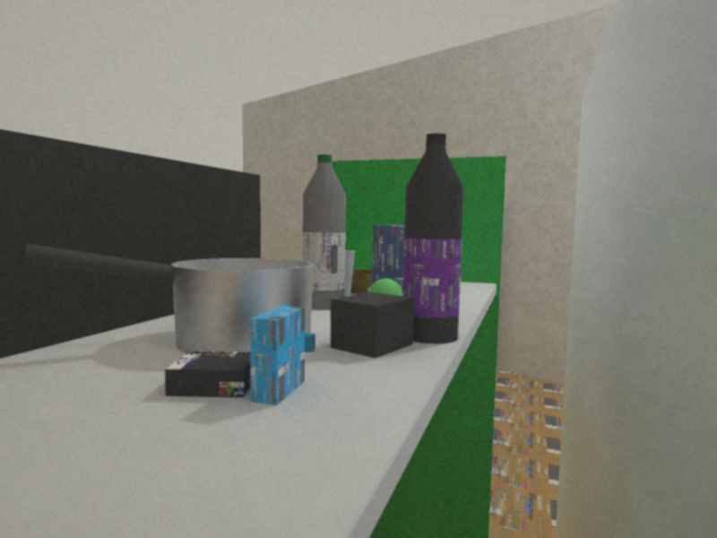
Query: i need the depth for the pot at [207, 294]
a. 93 cm
b. 40 cm
c. 61 cm
Result: c. 61 cm
Query: please estimate depth for the bottle at [324, 233]
a. 95 cm
b. 188 cm
Result: a. 95 cm
Query: How far from the camera would you say the box at [277, 353] is?
a. 98 cm
b. 22 cm
c. 206 cm
d. 46 cm
Result: d. 46 cm
Query: What's the range from the camera to the spot at [194, 300]?
a. 62 cm
b. 100 cm
Result: a. 62 cm
Query: Compare the spot at [206, 282] with the spot at [127, 316]: which one is closer to the camera?
a. the spot at [127, 316]
b. the spot at [206, 282]
Result: b. the spot at [206, 282]
Query: Okay, how far behind the spot at [105, 425] does the spot at [190, 274] sit?
a. 20 cm
b. 4 cm
c. 9 cm
d. 44 cm
Result: a. 20 cm
Query: Distance, the spot at [274, 306] to the box at [277, 353]?
a. 17 cm
b. 38 cm
c. 83 cm
Result: a. 17 cm
Query: What is the depth value of the spot at [274, 306]?
a. 63 cm
b. 99 cm
Result: a. 63 cm
